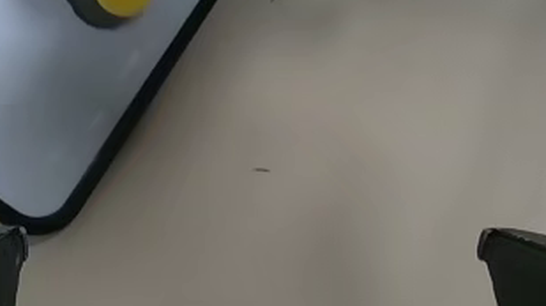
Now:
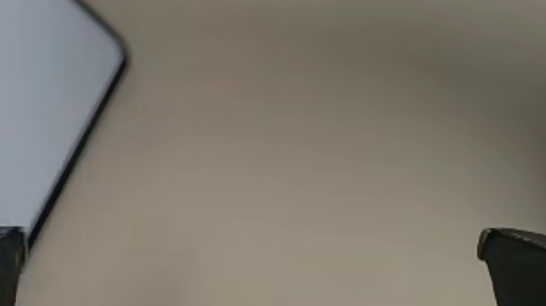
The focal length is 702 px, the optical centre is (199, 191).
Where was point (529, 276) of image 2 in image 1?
on the gripper
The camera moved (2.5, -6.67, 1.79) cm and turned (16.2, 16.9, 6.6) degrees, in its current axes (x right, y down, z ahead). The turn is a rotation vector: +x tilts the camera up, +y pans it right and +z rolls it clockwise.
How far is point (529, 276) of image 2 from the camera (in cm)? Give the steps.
Same point in image 1: it moves with the camera, so can't triangulate
Estimated depth ~ 9.1 cm
